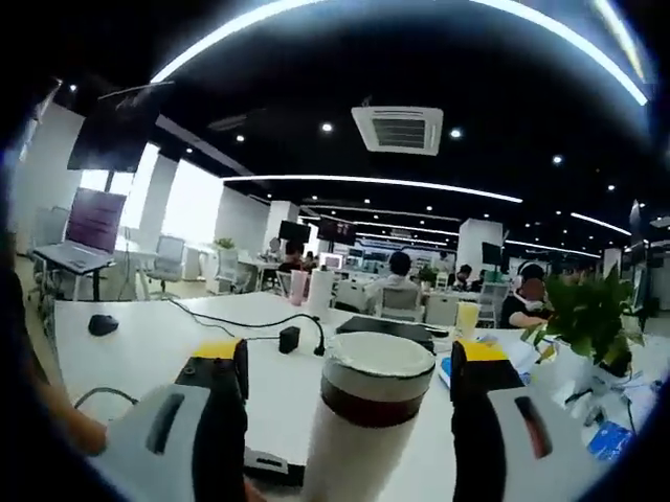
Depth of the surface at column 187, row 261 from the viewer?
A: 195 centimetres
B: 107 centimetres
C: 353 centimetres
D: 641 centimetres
C
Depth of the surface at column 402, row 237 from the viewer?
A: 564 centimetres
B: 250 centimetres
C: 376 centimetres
A
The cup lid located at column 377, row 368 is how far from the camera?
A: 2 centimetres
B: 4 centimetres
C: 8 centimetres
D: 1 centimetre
C
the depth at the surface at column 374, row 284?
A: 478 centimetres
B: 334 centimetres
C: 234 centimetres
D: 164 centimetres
C
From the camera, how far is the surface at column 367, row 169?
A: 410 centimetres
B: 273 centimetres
A
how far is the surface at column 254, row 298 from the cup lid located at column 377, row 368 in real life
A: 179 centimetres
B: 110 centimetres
B
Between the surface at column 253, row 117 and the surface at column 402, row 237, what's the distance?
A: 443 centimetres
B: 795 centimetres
A
